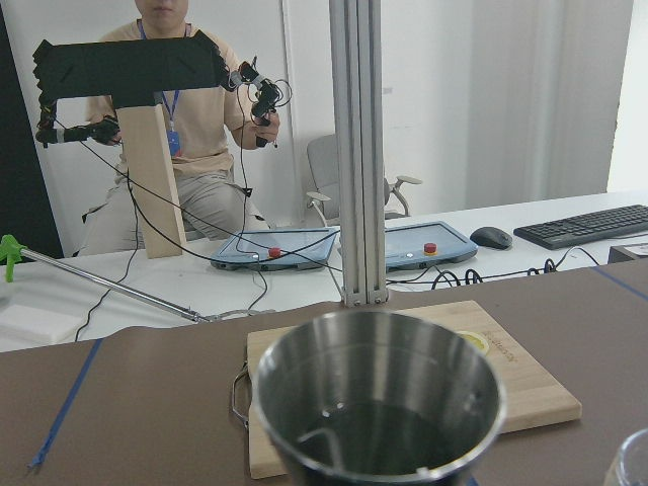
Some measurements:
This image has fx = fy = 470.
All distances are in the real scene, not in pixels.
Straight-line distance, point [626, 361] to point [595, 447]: 16.3 cm.
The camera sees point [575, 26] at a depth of 225.5 cm.
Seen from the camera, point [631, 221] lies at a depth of 125.4 cm.
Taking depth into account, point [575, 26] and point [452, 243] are 176.8 cm apart.
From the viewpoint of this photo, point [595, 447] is 43.6 cm away.
